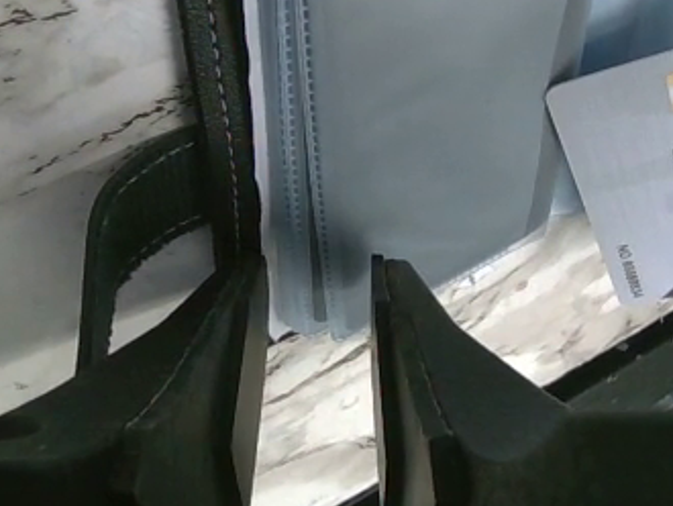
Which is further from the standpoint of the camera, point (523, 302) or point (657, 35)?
point (523, 302)

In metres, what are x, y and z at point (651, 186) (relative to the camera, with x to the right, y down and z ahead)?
(0.069, -0.014, 0.172)

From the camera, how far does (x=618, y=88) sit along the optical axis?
151 millimetres

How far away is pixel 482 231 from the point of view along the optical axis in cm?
16.9

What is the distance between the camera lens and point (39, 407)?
0.267 feet

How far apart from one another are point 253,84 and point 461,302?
4.40 inches

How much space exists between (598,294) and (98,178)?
181mm

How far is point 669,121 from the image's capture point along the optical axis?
0.513 ft

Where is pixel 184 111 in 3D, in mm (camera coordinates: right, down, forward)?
(-24, -22, 124)

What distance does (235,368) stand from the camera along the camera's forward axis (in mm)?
114

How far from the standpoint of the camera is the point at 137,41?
0.364ft

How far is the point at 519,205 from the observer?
17.1 centimetres

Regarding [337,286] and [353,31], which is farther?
[337,286]

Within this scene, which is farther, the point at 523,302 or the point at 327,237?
the point at 523,302

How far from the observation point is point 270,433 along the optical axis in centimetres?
20.5

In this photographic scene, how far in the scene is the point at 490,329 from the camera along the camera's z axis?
0.232 m

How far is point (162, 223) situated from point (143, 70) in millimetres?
28

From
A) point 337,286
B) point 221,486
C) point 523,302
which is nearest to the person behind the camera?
point 221,486

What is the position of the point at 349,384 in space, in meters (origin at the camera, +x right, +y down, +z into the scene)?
(0.004, 0.033, 0.210)

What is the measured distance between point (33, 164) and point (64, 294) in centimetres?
2.9

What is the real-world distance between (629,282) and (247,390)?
0.378 ft

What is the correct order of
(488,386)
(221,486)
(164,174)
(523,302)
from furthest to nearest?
(523,302) → (164,174) → (221,486) → (488,386)

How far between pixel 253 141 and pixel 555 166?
75 mm
